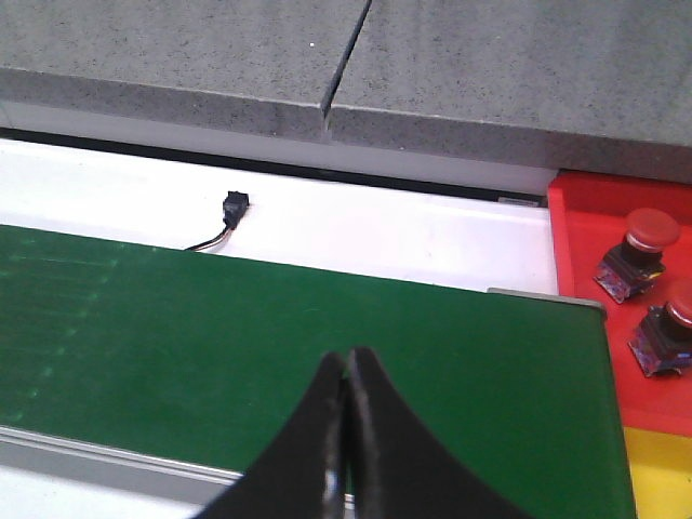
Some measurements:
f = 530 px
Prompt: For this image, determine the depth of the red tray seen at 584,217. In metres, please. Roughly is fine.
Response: That's 0.52 metres.

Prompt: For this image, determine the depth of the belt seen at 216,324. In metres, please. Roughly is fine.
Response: That's 0.35 metres.

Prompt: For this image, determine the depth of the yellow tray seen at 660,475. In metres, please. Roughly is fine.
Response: That's 0.35 metres.

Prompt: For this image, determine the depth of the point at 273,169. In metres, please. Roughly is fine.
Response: That's 0.57 metres.

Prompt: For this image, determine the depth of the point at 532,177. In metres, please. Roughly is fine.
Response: That's 0.51 metres.

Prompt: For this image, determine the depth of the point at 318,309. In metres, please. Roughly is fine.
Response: That's 0.36 metres.

